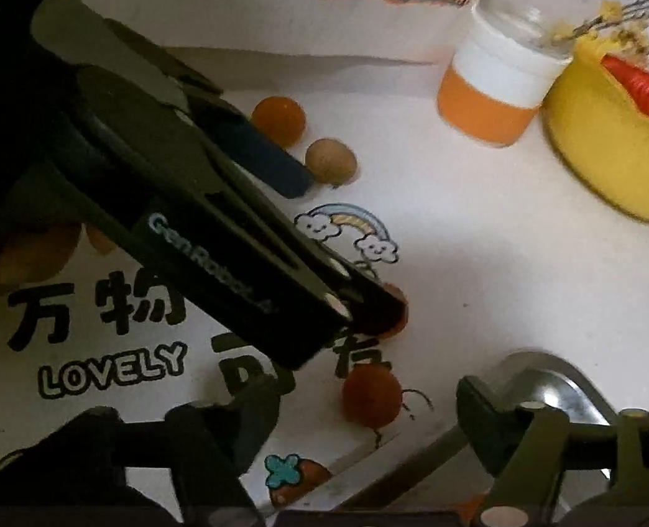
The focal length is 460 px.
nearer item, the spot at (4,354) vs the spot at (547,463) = spot at (547,463)
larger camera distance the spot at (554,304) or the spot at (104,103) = spot at (554,304)
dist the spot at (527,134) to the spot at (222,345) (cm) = 32.3
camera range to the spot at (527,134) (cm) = 37.4
